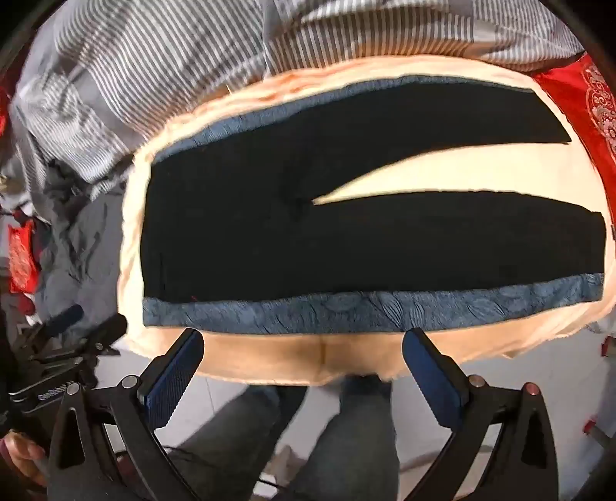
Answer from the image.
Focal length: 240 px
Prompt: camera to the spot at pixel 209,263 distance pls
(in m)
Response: ~0.357 m

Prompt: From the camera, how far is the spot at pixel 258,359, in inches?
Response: ~13.6 in

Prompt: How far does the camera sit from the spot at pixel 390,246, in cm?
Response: ~28.6 cm

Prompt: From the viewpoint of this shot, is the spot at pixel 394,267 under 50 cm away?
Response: Yes

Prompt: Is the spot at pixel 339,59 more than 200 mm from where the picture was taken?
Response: Yes

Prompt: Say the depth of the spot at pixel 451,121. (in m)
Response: ~0.262 m

